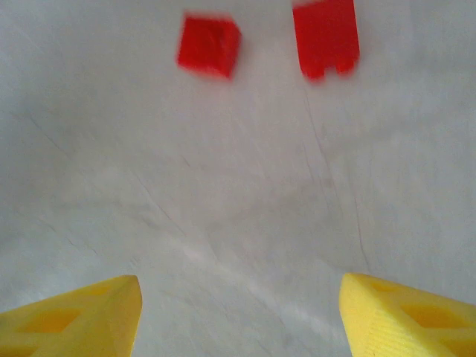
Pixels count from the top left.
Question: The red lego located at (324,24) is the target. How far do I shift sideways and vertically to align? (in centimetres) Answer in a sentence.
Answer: To face the red lego located at (324,24) head-on, the hand should translate 4.7 centimeters to the right and 7.9 centimeters up.

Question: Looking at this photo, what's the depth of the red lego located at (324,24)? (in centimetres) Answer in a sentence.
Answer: The depth at the red lego located at (324,24) is 15.7 centimeters.

